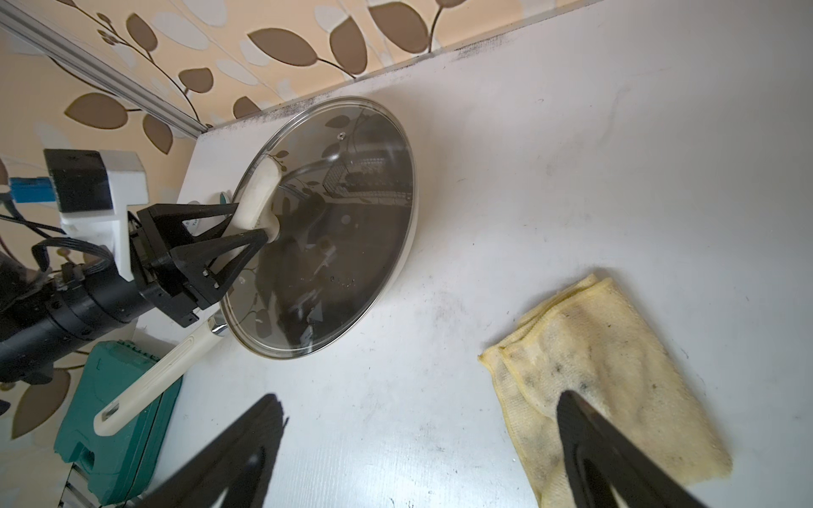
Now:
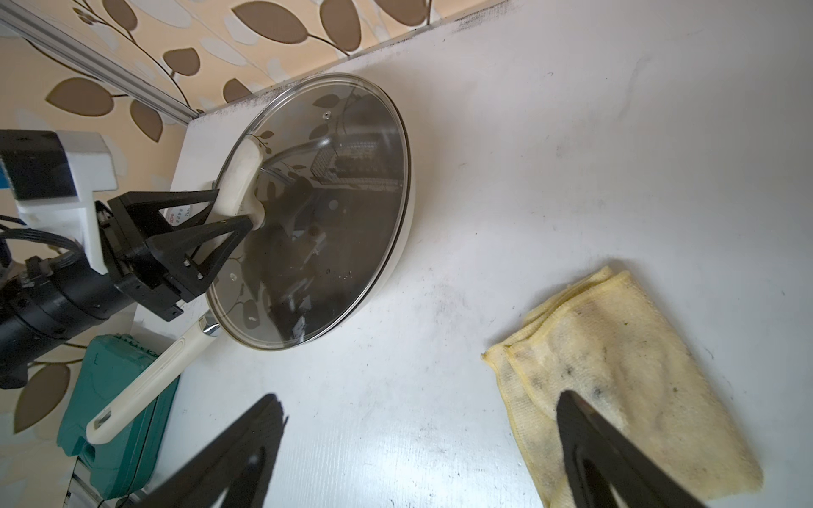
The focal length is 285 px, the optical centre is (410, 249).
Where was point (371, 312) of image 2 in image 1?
[374, 317]
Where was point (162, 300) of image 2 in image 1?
[180, 307]
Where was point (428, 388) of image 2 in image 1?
[427, 389]
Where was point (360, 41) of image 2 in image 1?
[366, 65]
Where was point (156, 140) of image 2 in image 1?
[166, 152]
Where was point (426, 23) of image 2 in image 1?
[427, 51]
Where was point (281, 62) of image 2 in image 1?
[291, 83]
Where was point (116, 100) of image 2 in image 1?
[130, 115]
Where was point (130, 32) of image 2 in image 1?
[149, 52]
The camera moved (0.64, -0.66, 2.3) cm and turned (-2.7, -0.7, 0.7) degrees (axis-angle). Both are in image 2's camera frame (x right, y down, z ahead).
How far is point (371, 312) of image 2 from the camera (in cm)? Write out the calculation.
Match in image 1: (374, 317)
Lens distortion: small
Corrected for the turn = (374, 317) rotated by (2.7, 0.7, -0.7) degrees = (379, 303)
Disparity in y = 303 - 312 = -9 px, too small to triangulate
Depth by eye: about 35.2 cm
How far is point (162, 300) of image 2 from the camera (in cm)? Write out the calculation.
Match in image 1: (180, 307)
Lens distortion: small
Corrected for the turn = (180, 307) rotated by (2.7, 0.7, -0.7) degrees = (188, 295)
Disparity in x = 188 - 162 = 26 px
Pixels from centre = 188 - 410 = -222 px
Depth = (focal length * move right - pixels from centre * move ahead) / disparity = (285 * 0.64 - (-222) * 2.3) / 26 = (182.4 - (-510.6)) / 26 = 693 / 26 = 26.7 cm
